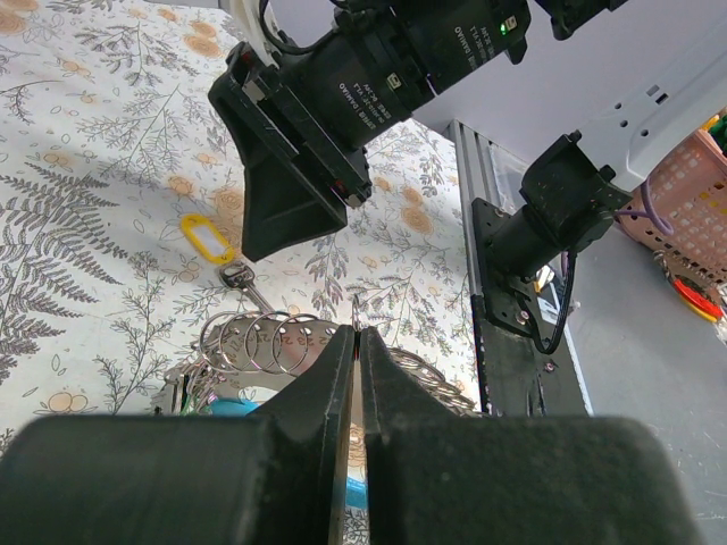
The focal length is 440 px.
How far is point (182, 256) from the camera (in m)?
0.303
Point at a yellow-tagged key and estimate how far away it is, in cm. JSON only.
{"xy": [195, 226], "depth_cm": 32.4}
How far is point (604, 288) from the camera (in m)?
0.594
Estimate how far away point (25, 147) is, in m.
0.294
